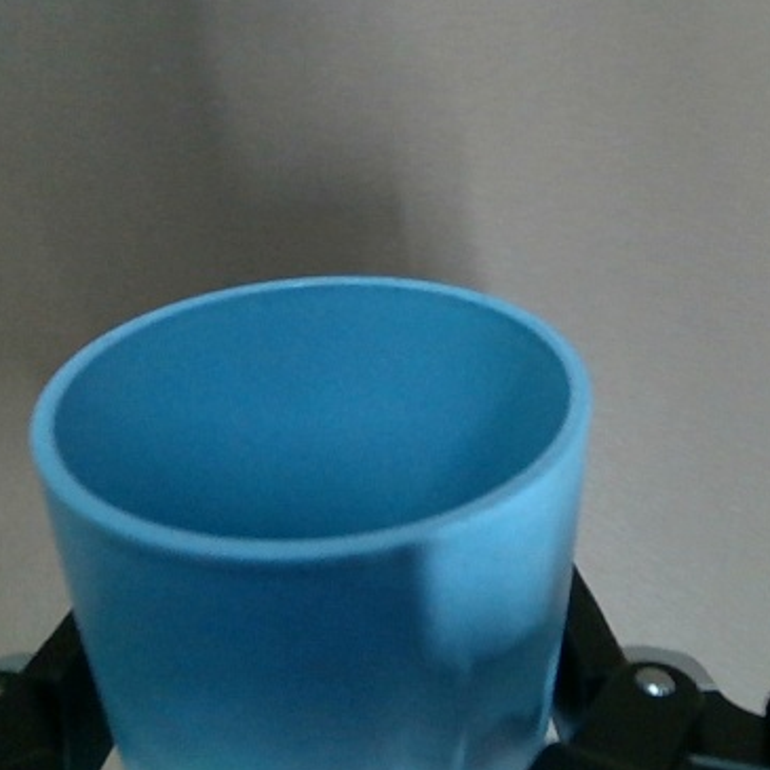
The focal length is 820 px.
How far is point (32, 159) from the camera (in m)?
0.177
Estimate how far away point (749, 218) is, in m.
0.197
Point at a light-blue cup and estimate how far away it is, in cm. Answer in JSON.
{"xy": [311, 482], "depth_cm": 16.1}
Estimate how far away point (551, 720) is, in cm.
13.3
